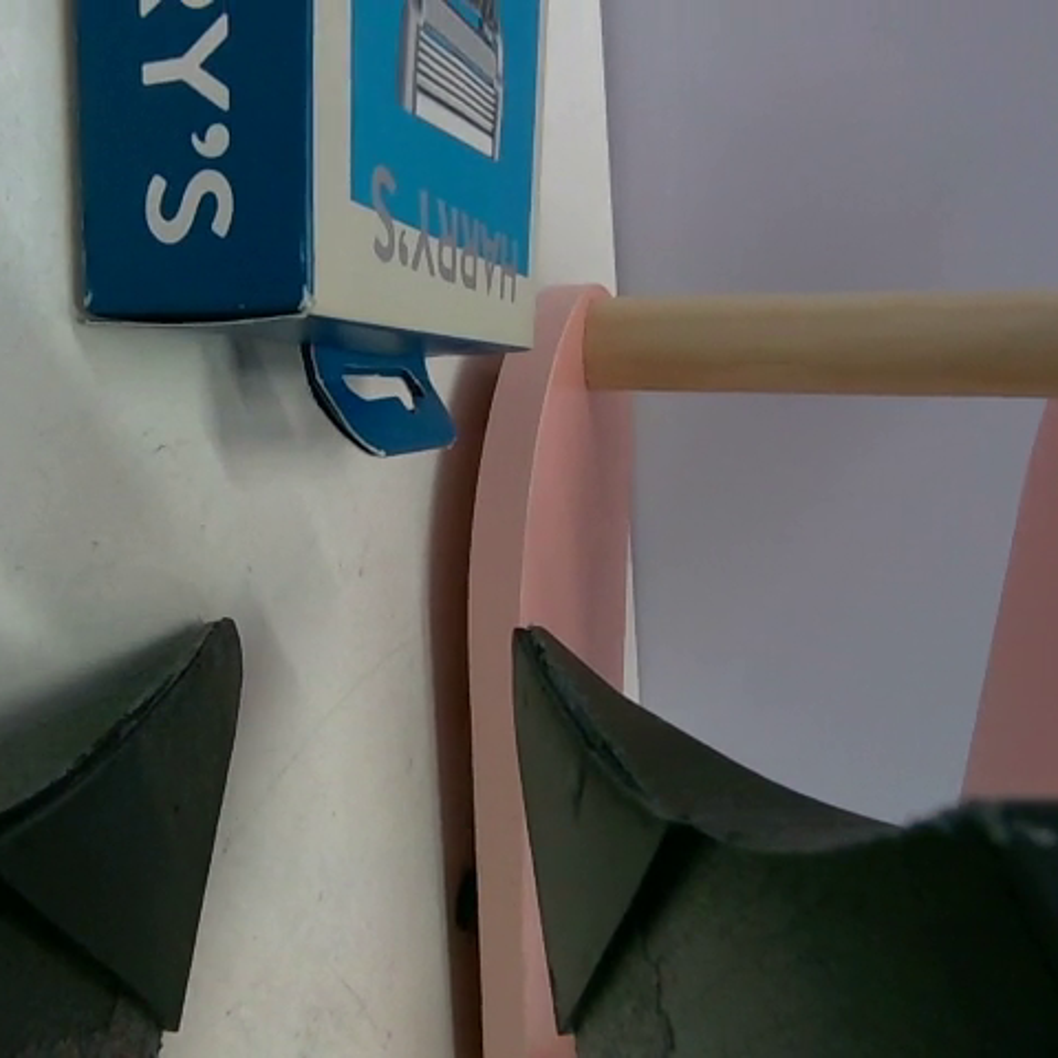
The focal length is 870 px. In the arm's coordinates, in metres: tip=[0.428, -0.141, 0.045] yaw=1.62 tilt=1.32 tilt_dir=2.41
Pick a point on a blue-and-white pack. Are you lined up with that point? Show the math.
Blue-and-white pack: pixel (307, 170)
Spot straight below the gripper: (241, 624)
Error right in the picture: about -0.042 m (measured parallel to the ground, though from here the point appears right of the landing spot)
Error up in the picture: about 0.065 m
Picture right, in the arm's axes = (cos(yaw), sin(yaw)) = (cos(1.62), sin(1.62)) = (-0.049, 0.999)
Picture up, in the arm's axes = (-sin(yaw), cos(yaw)) = (-0.999, -0.049)
Move = error right * picture right + error up * picture up = -0.042 * (-0.049, 0.999) + 0.065 * (-0.999, -0.049) = (-0.063, -0.045) m
New position = tip + move = (0.428, -0.141) + (-0.063, -0.045) = (0.365, -0.186) m
Distance to move = sqrt((-0.063)^2 + (-0.045)^2) = 0.077 m
Lined up (within 0.02 m)? 0.077 >= 0.02, so no
